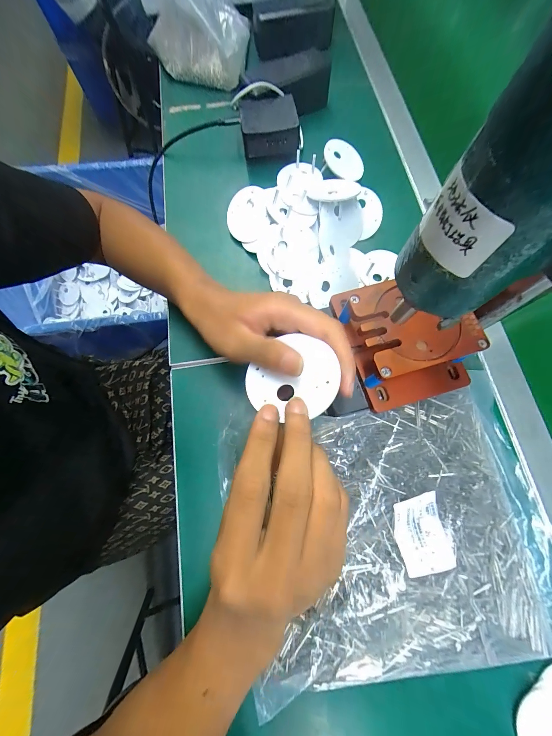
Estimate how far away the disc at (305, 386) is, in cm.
18.2
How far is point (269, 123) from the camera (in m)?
0.361
